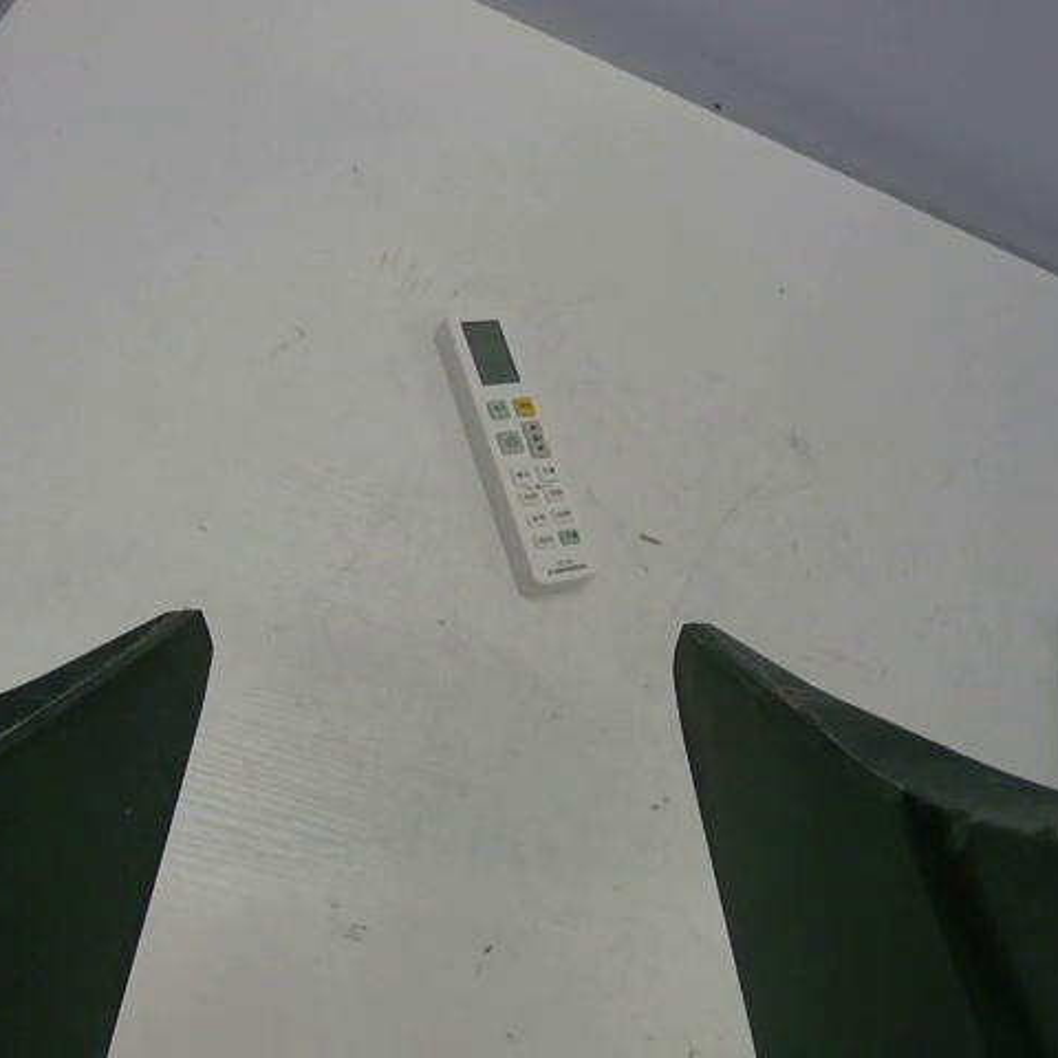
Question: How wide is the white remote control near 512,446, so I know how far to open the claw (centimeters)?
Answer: 4.0 cm wide.

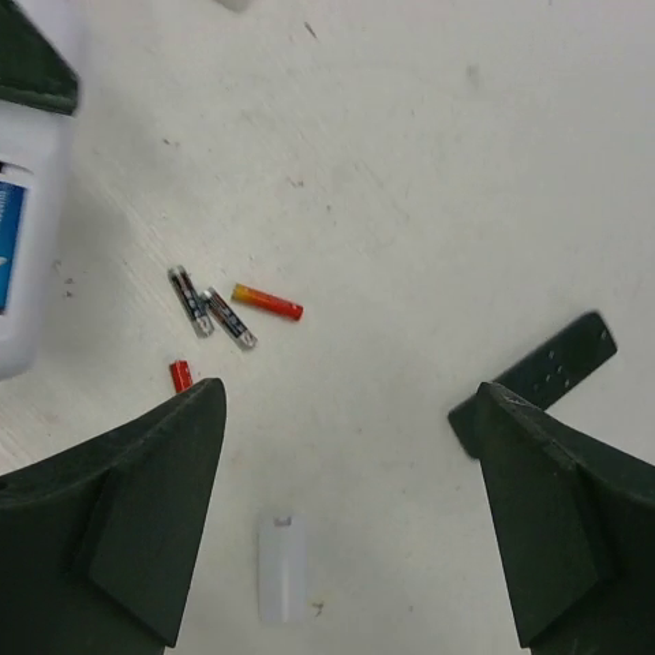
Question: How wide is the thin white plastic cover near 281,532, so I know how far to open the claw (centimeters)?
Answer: 2.8 cm wide.

